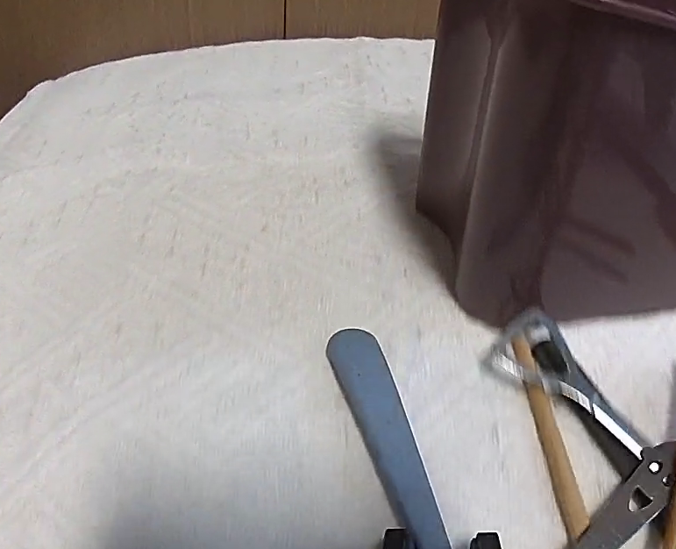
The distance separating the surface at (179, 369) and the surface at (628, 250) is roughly 0.137 metres.
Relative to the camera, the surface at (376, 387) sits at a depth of 0.142 metres.
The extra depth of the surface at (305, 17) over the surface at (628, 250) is 0.206 metres.
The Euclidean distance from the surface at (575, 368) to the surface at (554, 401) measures 0.011 metres.
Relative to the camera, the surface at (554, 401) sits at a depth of 0.144 metres.
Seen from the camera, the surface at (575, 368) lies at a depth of 0.144 metres.
